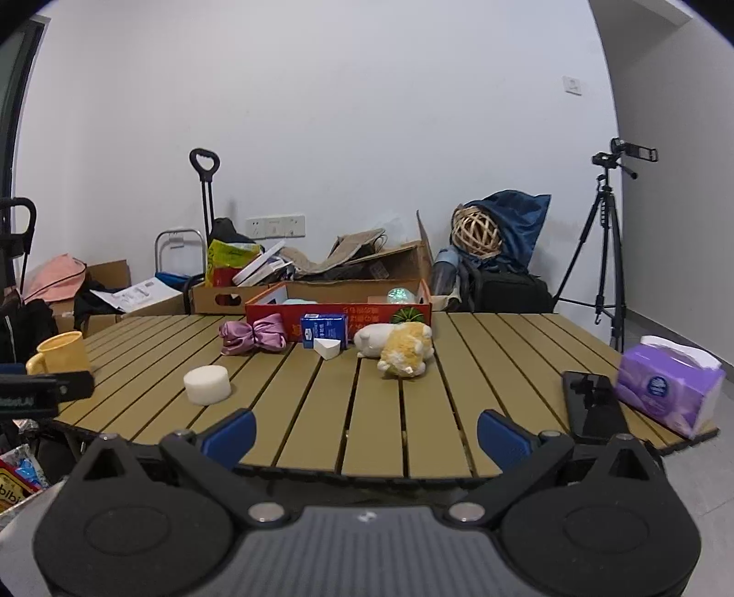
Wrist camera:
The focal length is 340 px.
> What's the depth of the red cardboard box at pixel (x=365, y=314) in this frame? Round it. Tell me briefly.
57 centimetres.
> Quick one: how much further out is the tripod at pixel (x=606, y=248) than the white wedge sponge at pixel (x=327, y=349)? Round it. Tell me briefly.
Roughly 43 centimetres.
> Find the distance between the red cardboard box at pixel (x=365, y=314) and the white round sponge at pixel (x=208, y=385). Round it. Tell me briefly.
Roughly 28 centimetres in a straight line.
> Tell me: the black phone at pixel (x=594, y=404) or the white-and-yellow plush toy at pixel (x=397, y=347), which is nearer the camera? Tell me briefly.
The black phone is in front.
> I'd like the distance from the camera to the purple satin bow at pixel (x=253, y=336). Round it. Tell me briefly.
I'd say 54 centimetres.
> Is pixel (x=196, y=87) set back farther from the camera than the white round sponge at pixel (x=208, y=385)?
Yep
